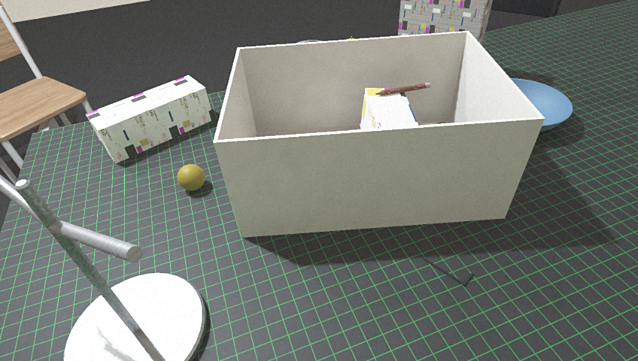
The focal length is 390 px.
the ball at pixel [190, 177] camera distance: 606 millimetres
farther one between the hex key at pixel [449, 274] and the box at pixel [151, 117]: the box
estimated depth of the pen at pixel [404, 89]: 625 millimetres
